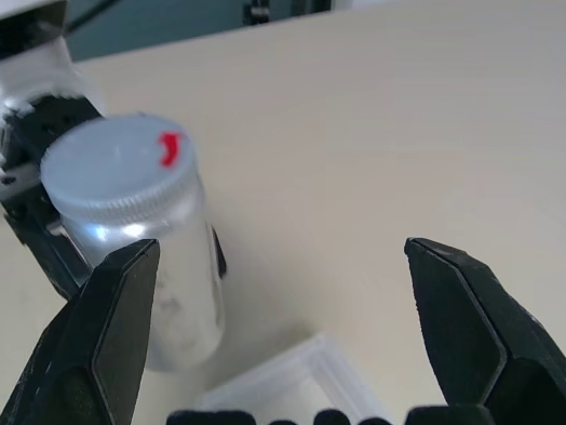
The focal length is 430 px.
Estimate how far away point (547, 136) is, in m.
0.535
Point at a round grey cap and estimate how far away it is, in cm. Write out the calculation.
Location: (117, 170)
Edges: (41, 178), (195, 161)
Size in the image = √((195 - 41)² + (178 - 161)²) = 155 px
Physical size ≈ 5.0 cm
Depth = focal length · physical size / size in the image = 430 · 5.0 / 155 = 13.9 cm
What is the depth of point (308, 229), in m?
0.420
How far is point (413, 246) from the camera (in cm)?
12.0
